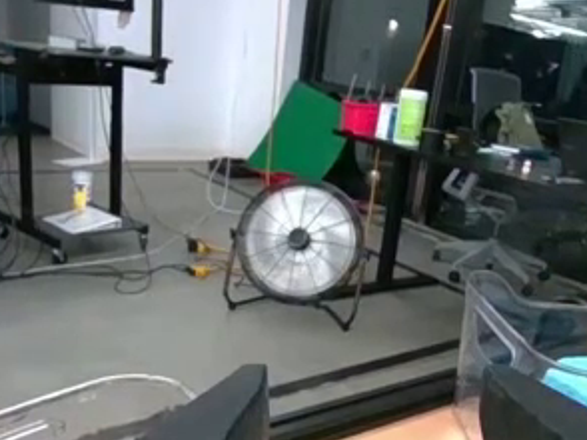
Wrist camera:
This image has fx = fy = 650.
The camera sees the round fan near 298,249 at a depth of 2.4m.
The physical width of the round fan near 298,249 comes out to 0.5m.
